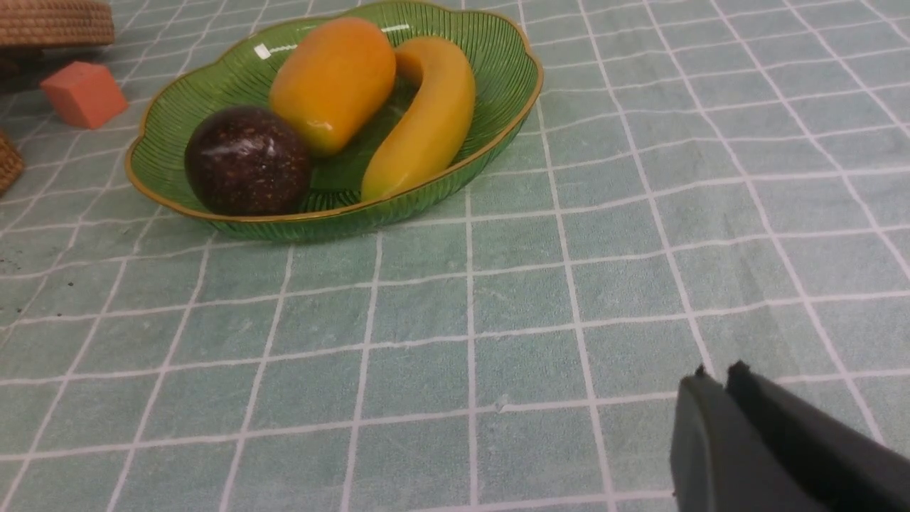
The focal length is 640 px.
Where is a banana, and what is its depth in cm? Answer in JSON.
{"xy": [421, 144], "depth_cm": 33.7}
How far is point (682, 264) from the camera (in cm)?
30.1
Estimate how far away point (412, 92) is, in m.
0.425
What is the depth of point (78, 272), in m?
0.363
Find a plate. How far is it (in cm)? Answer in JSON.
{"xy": [232, 82], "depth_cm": 44.9}
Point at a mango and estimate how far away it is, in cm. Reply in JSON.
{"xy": [333, 82], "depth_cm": 37.7}
